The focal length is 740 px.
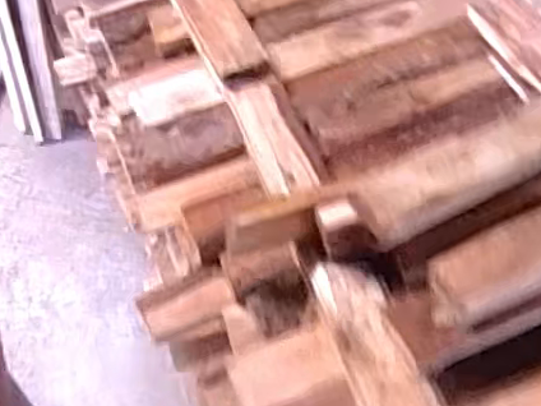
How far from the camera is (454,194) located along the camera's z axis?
1.847 ft

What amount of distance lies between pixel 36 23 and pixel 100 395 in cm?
78.0

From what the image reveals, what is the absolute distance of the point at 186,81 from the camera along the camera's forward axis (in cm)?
78.8

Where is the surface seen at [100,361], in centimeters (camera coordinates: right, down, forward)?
(-32.8, 30.5, 140.8)

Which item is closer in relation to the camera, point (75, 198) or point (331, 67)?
point (331, 67)

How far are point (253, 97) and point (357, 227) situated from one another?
195mm

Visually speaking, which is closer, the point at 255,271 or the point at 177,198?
the point at 255,271

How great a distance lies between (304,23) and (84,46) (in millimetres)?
359

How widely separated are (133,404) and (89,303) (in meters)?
0.222

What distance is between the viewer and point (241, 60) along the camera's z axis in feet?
2.450

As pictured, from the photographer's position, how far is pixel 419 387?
1.798ft

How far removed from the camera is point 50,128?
169.2 centimetres

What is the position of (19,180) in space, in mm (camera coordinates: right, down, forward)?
(-556, -49, 1645)

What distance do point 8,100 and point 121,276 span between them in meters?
0.592

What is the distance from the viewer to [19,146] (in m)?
1.694

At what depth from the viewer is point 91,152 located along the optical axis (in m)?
1.647

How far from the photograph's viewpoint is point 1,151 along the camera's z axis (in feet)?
5.658

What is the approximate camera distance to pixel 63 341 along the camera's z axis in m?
1.425

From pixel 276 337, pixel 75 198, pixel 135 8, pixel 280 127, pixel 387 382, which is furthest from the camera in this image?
pixel 75 198

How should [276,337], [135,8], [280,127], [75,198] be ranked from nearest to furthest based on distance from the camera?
1. [276,337]
2. [280,127]
3. [135,8]
4. [75,198]

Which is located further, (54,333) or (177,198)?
(54,333)

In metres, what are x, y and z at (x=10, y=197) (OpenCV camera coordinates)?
(-0.571, -0.012, 1.628)

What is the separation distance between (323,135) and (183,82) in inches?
6.52
